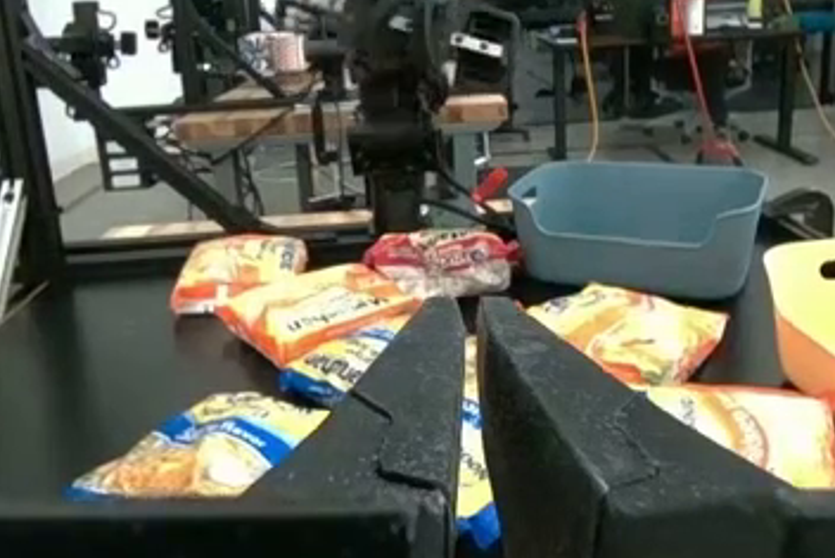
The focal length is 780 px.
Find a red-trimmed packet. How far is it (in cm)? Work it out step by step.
Location: (447, 262)
Edge pixels: (366, 263), (511, 263)
Apparent size = 511 - 366 = 145 px
Real size: about 11.9 cm
Distance = focal length * real size / apparent size = 780 * 11.9 / 145 = 64.0 cm
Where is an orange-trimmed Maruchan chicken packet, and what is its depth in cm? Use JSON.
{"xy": [295, 314], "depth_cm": 52.9}
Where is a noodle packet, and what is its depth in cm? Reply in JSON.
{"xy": [205, 457], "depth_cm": 35.1}
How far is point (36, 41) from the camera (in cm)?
70.3
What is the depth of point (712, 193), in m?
0.699
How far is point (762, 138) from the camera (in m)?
4.460
